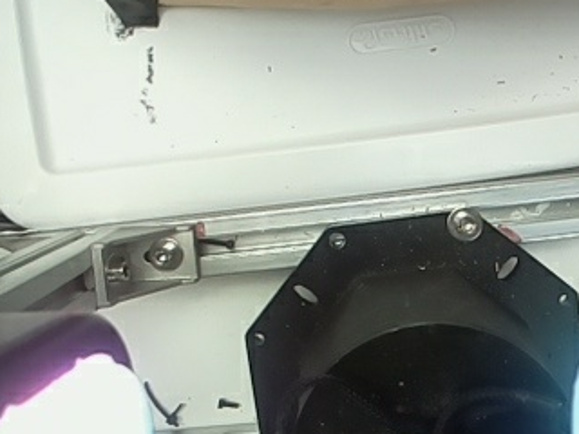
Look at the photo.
[INFO] measured depth of the white board at <388, 98>: 27.7 cm
[INFO] depth at pixel <409, 46>: 27.3 cm
[INFO] 3D distance between the white board at <388, 98> and pixel <216, 24>: 8.9 cm
[INFO] distance between pixel <152, 187> and pixel <427, 24>: 15.3 cm
[INFO] range to pixel <547, 245>: 28.0 cm
[INFO] pixel <427, 24> z distance from camera: 27.2 cm
